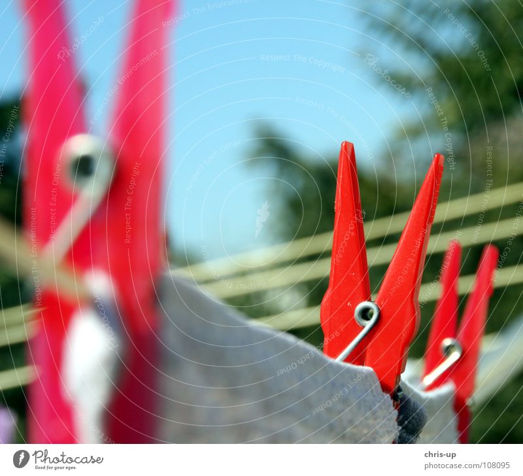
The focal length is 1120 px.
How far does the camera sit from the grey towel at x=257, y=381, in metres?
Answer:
0.246 metres
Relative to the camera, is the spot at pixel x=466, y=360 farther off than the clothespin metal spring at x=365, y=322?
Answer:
Yes
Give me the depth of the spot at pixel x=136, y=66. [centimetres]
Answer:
23.9 centimetres
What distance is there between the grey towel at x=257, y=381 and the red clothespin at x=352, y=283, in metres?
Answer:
0.054 metres
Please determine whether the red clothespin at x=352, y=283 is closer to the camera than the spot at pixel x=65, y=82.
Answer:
No
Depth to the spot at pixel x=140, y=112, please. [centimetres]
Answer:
23.8 centimetres
